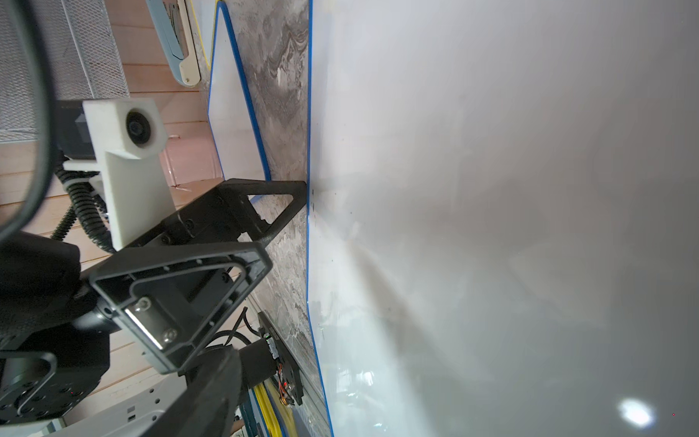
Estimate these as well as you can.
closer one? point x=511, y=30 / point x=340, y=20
Point x=511, y=30

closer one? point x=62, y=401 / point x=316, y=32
Point x=316, y=32

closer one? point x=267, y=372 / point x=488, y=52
Point x=488, y=52

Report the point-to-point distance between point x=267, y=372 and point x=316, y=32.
0.460 m

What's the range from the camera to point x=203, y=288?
0.133 m

